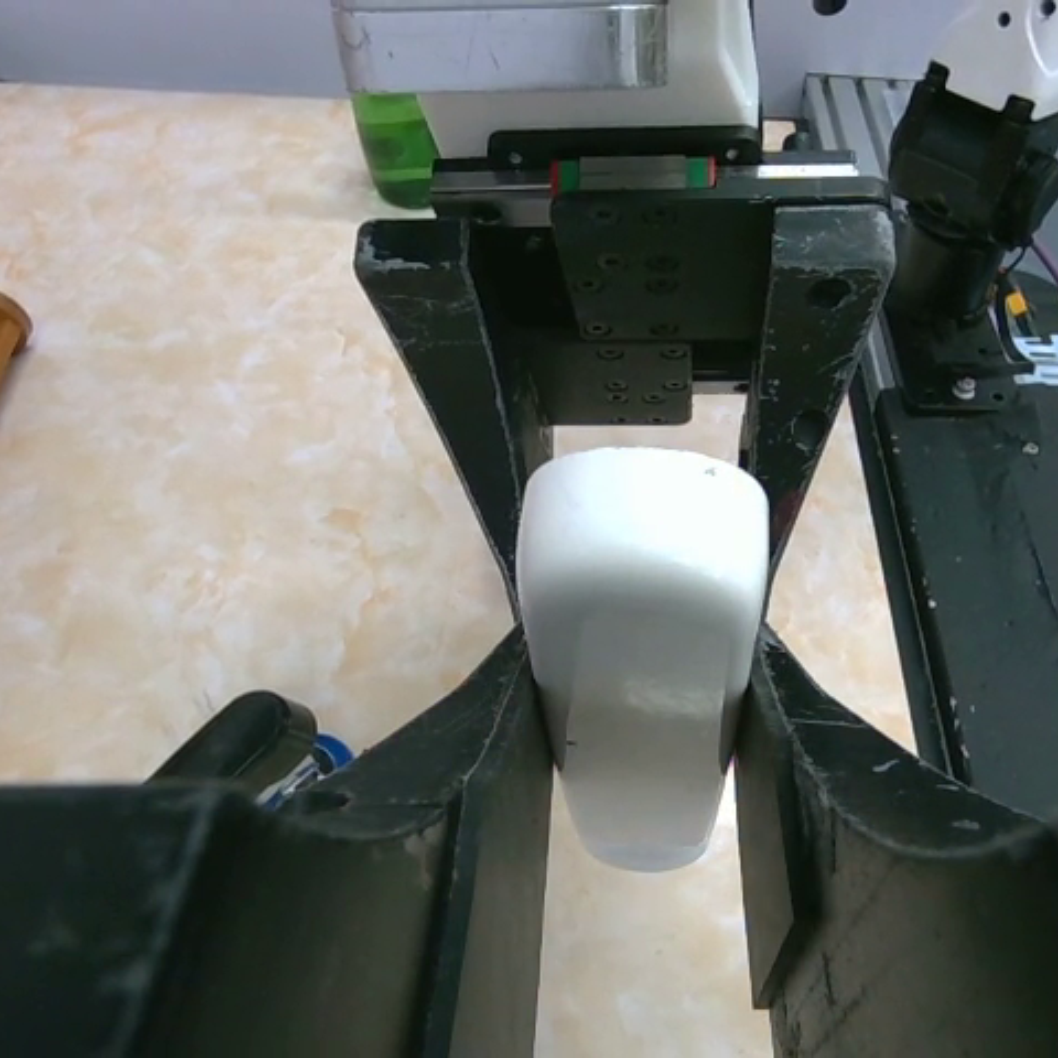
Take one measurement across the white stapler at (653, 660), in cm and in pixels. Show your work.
Physical span ≈ 2.8 cm
Edge pixels: (532, 660), (752, 660)
Span in pixels = 752 - 532 = 220 px
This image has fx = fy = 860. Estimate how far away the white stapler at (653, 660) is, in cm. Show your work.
Depth = focal length · physical span / span in pixels = 860 · 2.8 / 220 = 10.9 cm
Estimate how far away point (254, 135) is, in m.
0.657
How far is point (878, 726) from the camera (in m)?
0.389
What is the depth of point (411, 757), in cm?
8.7
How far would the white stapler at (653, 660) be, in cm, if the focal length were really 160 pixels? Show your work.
Depth = focal length · physical span / span in pixels = 160 · 2.8 / 220 = 2.0 cm
